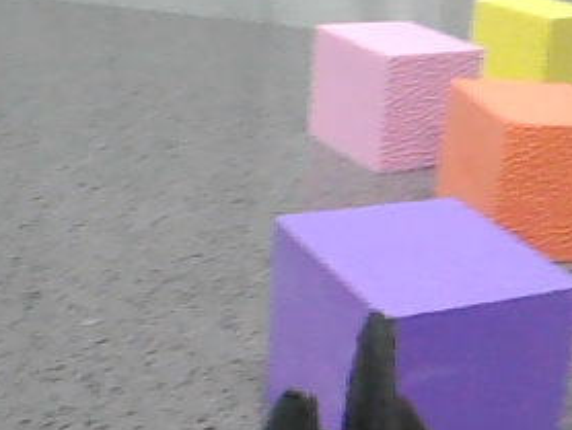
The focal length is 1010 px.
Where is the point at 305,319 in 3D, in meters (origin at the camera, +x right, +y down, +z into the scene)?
(0.005, 0.027, 0.260)

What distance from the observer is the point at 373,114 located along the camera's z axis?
0.475 m

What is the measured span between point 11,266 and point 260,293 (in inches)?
3.43

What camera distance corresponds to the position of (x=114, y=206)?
416 mm

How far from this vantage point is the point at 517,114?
1.259 ft

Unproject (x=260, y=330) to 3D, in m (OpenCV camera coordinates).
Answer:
(-0.008, 0.038, 0.331)

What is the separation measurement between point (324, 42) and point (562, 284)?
0.911 feet

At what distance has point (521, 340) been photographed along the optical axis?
0.244 m

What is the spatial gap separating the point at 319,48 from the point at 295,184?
0.083 m

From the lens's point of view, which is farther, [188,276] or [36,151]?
[36,151]

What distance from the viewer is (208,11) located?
77.0 cm

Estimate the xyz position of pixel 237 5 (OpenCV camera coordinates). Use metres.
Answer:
(-0.036, -0.158, 0.768)

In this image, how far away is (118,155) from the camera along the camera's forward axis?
0.473 meters

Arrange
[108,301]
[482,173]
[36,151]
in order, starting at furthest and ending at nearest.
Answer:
[36,151] > [482,173] > [108,301]

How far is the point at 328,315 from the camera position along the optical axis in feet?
0.814

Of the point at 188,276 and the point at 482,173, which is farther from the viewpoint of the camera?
the point at 482,173

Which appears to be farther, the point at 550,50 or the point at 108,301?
the point at 550,50

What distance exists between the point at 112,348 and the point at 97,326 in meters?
0.015

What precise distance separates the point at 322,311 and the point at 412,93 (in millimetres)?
242

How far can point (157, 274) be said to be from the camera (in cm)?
36.2

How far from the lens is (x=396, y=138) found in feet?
1.568

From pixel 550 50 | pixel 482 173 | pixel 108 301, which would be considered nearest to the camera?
pixel 108 301

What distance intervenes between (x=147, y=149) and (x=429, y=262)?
0.845 feet
